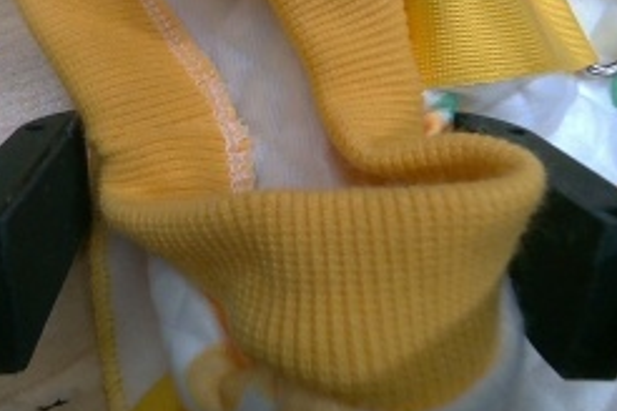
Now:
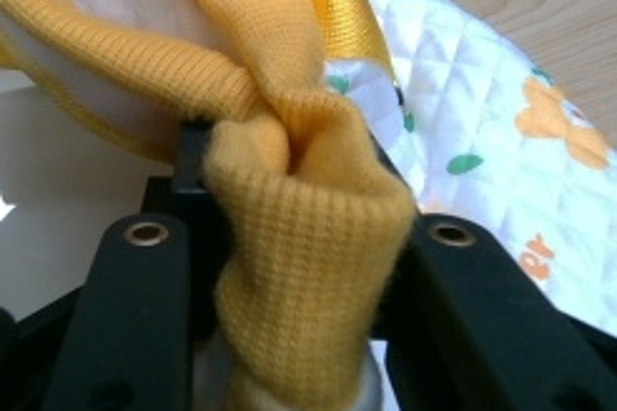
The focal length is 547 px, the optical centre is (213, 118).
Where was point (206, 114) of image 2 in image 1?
moved
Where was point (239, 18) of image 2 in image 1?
moved
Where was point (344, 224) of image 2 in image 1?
moved
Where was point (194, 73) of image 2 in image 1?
moved
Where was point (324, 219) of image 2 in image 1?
moved
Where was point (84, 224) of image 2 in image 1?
out of view
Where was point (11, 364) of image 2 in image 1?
on the gripper
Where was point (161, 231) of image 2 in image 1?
on the gripper
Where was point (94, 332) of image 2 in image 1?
on the gripper
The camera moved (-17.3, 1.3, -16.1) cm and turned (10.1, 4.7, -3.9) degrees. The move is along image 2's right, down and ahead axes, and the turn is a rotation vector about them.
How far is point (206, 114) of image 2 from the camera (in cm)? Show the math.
Same point in image 1: it moved, so can't triangulate
Depth by eye ≈ 9.2 cm
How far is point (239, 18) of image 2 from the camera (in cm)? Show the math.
Same point in image 1: it moved, so can't triangulate
Depth by eye ≈ 9.3 cm
